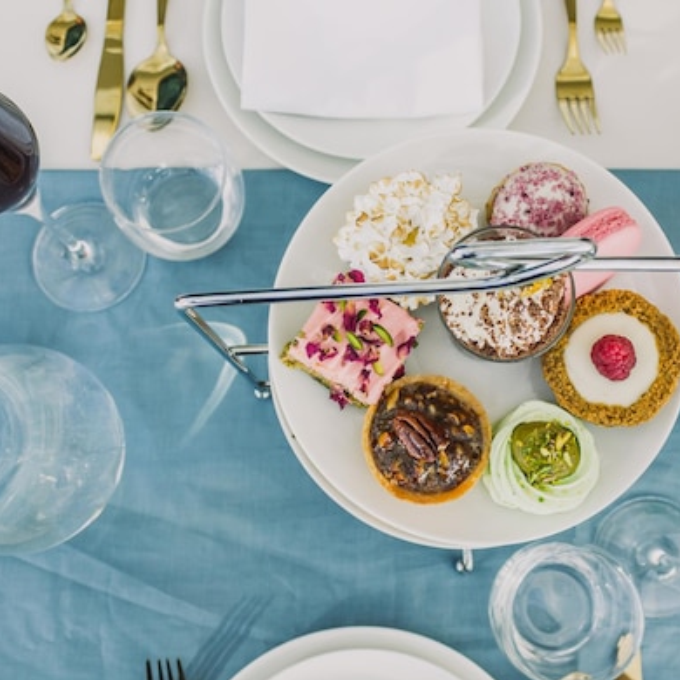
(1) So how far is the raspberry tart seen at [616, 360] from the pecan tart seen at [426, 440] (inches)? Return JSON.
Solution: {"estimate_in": 4.3}
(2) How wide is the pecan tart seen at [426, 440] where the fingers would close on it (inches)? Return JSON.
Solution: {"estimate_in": 2.8}
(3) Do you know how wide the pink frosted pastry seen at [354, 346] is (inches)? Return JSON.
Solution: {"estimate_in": 2.7}
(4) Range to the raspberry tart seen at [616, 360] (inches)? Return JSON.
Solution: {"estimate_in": 22.5}
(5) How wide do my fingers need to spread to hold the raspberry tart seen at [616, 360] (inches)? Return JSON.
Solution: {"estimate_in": 2.9}
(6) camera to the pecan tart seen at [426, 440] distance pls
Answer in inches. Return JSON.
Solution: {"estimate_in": 22.5}
